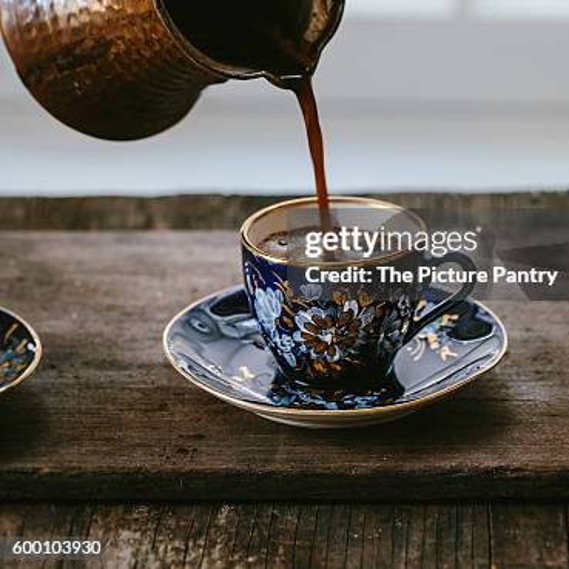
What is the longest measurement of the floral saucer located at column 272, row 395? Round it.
0.12 meters
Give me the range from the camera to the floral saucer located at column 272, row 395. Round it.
0.72 meters
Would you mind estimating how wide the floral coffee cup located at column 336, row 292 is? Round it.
0.07 meters
